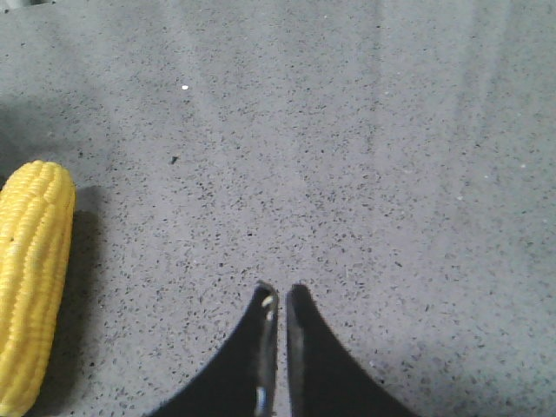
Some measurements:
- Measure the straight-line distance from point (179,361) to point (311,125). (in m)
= 0.202
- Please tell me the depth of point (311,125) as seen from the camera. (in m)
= 0.342
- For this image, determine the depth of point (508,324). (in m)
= 0.217
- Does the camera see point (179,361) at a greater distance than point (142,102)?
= no
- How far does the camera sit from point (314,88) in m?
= 0.377
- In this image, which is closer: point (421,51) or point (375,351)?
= point (375,351)
